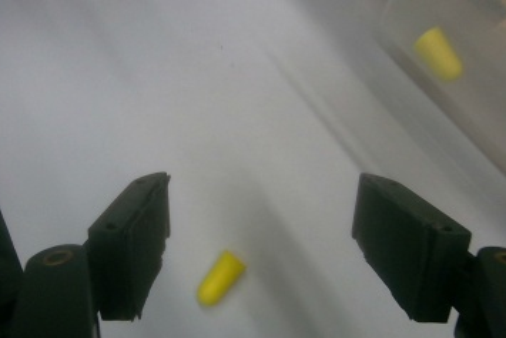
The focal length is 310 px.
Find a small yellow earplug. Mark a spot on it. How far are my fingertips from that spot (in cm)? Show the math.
Where the fingertips would meet: at (257, 189), depth ≈ 11.2 cm
Small yellow earplug: at (225, 271), depth ≈ 13.5 cm
Ahead = object depth − fingertip depth = 13.5 − 11.2 = 2.3 cm
Right of the fingertips ≈ -1.2 cm
Down from the fingertips ≈ 3.7 cm
Distance = √(ahead² + right² + down²) = √(2.3² + (-1.2)² + 3.7²) = 4.5 cm
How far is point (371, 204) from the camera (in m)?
0.090
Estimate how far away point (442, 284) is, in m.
0.068
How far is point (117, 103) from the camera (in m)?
0.172
